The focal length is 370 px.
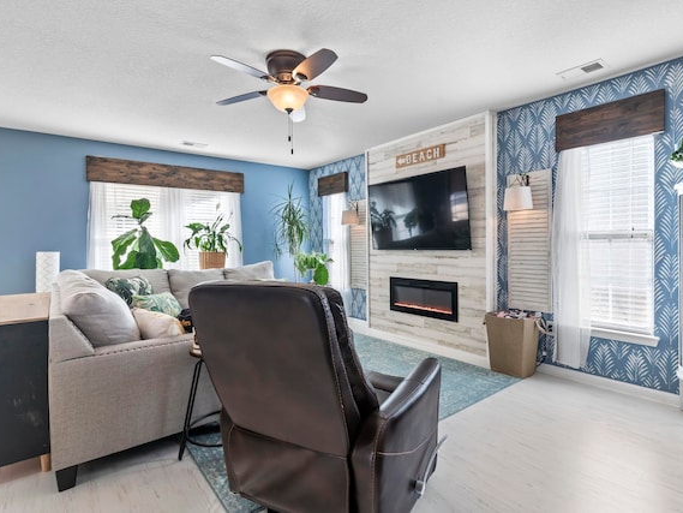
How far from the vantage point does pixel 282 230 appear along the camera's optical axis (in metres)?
6.18

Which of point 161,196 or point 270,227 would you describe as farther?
point 270,227

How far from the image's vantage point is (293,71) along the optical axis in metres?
2.38

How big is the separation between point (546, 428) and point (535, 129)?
8.55 feet

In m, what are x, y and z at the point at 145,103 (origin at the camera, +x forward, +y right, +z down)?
(3.44, -1.77, -1.38)

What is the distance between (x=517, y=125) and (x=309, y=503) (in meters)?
3.65

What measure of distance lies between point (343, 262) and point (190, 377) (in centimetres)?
373

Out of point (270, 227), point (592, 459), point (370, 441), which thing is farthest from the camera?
point (270, 227)

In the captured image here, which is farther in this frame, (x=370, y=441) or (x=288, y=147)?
(x=288, y=147)

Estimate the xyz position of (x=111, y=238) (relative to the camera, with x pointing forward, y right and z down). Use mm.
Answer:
(4788, -2901, -227)

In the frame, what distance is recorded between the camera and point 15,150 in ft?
13.7

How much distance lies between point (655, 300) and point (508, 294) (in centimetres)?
116

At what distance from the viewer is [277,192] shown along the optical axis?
6.20 meters

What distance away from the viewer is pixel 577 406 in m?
2.78

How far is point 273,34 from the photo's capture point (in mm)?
2314

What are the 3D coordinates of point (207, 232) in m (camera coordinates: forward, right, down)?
(5.31, -1.89, -0.34)

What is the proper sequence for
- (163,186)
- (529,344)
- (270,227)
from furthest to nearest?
(270,227)
(163,186)
(529,344)

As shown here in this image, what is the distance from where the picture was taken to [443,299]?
423cm

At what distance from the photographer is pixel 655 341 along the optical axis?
282 cm

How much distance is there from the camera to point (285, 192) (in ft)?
20.6

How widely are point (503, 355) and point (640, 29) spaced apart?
2641mm

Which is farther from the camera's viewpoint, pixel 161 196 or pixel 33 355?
pixel 161 196

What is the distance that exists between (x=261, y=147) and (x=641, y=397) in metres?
4.78
